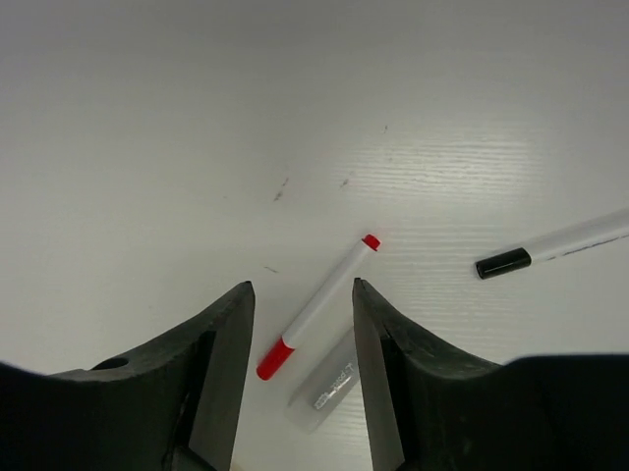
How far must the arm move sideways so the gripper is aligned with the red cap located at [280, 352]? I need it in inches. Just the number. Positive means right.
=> -0.8
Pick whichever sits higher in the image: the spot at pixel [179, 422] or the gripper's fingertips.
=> the gripper's fingertips
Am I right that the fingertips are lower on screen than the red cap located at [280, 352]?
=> no
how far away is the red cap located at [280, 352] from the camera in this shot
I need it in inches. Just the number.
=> 10.4
